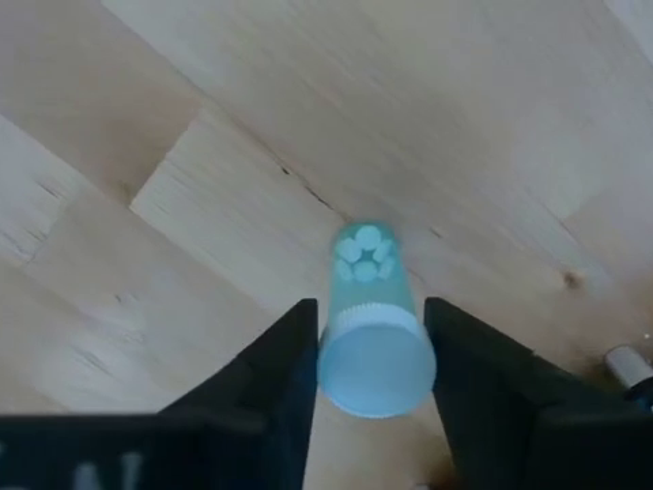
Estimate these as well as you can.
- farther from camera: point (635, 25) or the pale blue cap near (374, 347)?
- Point (635, 25).
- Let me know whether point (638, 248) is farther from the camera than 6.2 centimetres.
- Yes.
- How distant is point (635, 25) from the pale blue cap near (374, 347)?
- Approx. 11.5 centimetres.
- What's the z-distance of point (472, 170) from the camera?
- Approx. 13.7 centimetres.
